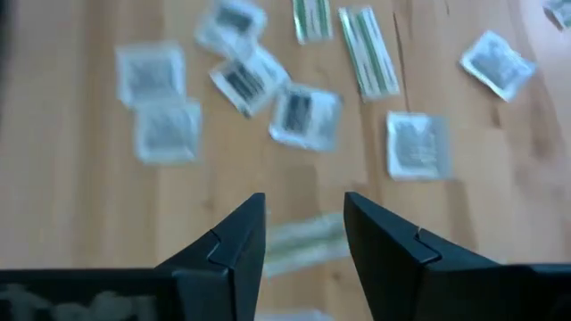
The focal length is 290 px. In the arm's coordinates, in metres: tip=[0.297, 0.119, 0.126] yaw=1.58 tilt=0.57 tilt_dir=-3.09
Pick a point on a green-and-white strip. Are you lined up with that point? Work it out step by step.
Green-and-white strip: pixel (377, 80)
Spot straight below the gripper: (301, 214)
Error right in the image ≈ 0.070 m
Error up in the image ≈ 0.120 m
Image right, in the arm's axes = (cos(yaw), sin(yaw)) = (cos(1.58), sin(1.58)) = (-0.009, 1.000)
Image up, in the arm's axes = (-sin(yaw), cos(yaw)) = (-1.000, -0.009)
Move = error right · image right + error up · image up = 0.070 · (-0.009, 1.000) + 0.120 · (-1.000, -0.009) = (-0.121, 0.069) m
New position = tip + move = (0.297, 0.119) + (-0.121, 0.069) = (0.176, 0.188) m
Length of the move = √((-0.121)² + 0.069²) = 0.139 m
Lined up (within 0.02 m)? 0.139 ≥ 0.02, so no
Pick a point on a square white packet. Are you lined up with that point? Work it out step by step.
Square white packet: pixel (491, 61)
Spot straight below the gripper: (301, 214)
Error right in the image ≈ 0.181 m
Error up in the image ≈ 0.143 m
Image right, in the arm's axes = (cos(yaw), sin(yaw)) = (cos(1.58), sin(1.58)) = (-0.009, 1.000)
Image up, in the arm's axes = (-sin(yaw), cos(yaw)) = (-1.000, -0.009)
Move = error right · image right + error up · image up = 0.181 · (-0.009, 1.000) + 0.143 · (-1.000, -0.009) = (-0.145, 0.180) m
New position = tip + move = (0.297, 0.119) + (-0.145, 0.180) = (0.152, 0.299) m
Length of the move = √((-0.145)² + 0.180²) = 0.231 m
Lined up (within 0.02 m)? 0.231 ≥ 0.02, so no
